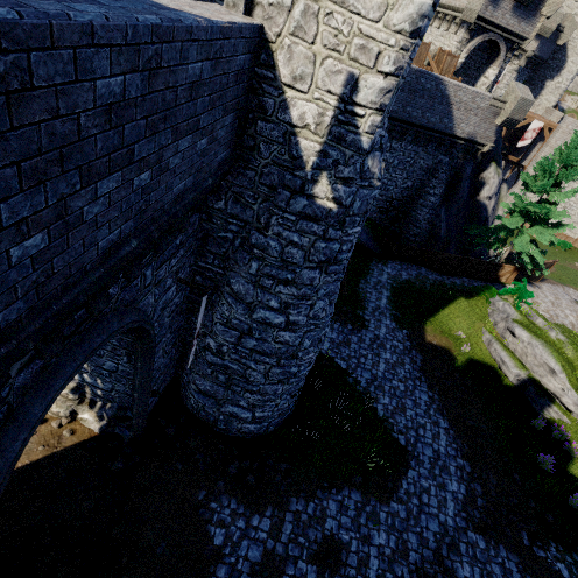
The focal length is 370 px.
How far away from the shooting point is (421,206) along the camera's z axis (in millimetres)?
27299

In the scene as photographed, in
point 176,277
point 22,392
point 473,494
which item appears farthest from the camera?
point 473,494

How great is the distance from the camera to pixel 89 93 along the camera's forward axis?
3.31 meters

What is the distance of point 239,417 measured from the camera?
12231 millimetres

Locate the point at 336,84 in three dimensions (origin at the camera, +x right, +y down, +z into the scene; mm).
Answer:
(897, -3917, 7408)

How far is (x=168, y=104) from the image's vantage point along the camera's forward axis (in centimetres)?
473

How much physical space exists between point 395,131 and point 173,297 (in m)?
19.7

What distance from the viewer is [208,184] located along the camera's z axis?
7195 millimetres

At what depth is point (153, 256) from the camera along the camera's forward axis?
7.41 m

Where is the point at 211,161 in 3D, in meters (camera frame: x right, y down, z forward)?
(-1.47, -2.38, 7.11)

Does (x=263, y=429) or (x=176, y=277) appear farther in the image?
(x=263, y=429)

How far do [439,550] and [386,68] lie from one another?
13539 millimetres

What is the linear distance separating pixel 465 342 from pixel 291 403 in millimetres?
12301

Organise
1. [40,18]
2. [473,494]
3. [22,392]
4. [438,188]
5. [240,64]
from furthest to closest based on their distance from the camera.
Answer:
[438,188] → [473,494] → [240,64] → [22,392] → [40,18]

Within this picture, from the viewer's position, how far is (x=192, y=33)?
467cm

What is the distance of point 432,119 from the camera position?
23.4 meters

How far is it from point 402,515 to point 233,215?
1110 centimetres

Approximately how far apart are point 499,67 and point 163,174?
30566mm

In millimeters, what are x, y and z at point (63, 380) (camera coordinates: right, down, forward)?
(-3268, 1329, 5268)

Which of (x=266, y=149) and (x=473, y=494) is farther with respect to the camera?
(x=473, y=494)

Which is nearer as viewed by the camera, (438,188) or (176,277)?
(176,277)

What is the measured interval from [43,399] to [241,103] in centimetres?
628

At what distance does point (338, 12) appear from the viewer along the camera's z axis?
22.4 ft
